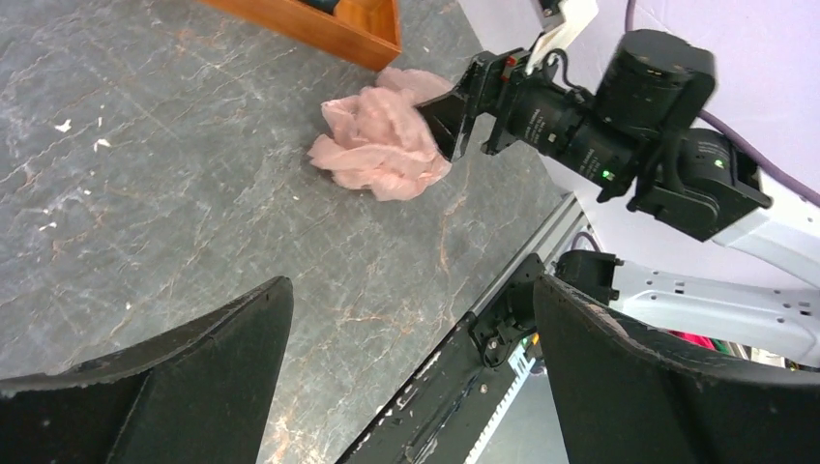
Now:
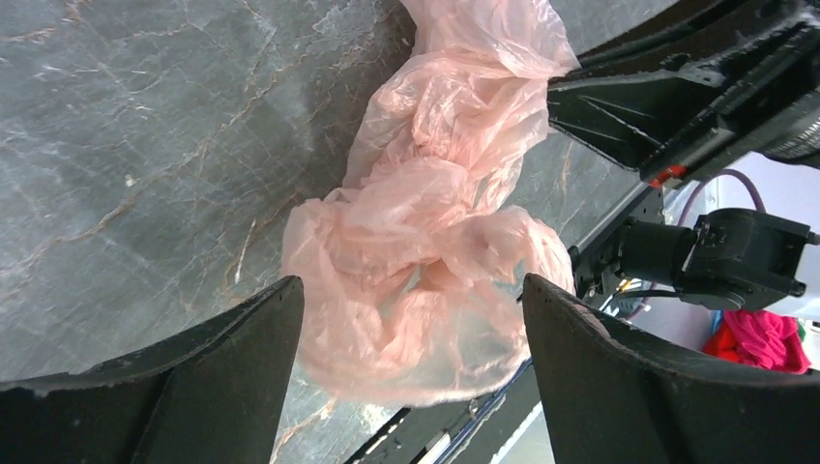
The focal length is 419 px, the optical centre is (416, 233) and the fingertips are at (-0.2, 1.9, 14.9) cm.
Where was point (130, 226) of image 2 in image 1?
[128, 333]
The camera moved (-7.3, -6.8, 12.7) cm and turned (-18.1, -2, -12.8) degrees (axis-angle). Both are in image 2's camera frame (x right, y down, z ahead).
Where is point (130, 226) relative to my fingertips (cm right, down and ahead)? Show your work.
Match in image 1: (128, 333)
Lens distortion: small
Without the rotation = (128, 333) rotated by (18.1, 2, 12.8) degrees = (149, 136)
Shift in y = 136 - 226 = -90 px
Pixels from centre = 136 - 233 = -97 px
Depth = (focal length · move down - pixels from centre · move ahead) / shift = (419 · (-6.8) - (-97) · 12.7) / (-90) = (-2849.2 - (-1231.9)) / (-90) = -1617.3 / (-90) = 18.0 cm
Right of the camera ≈ -12.5 cm
Down from the camera ≈ -0.3 cm
Offset = (right, down, depth) - fingertips = (-12.5, -0.3, 18.0) - (-0.2, 1.9, 14.9) = (-12.3, -2.2, 3.1) cm
Would the fingertips close on that exact spot? no
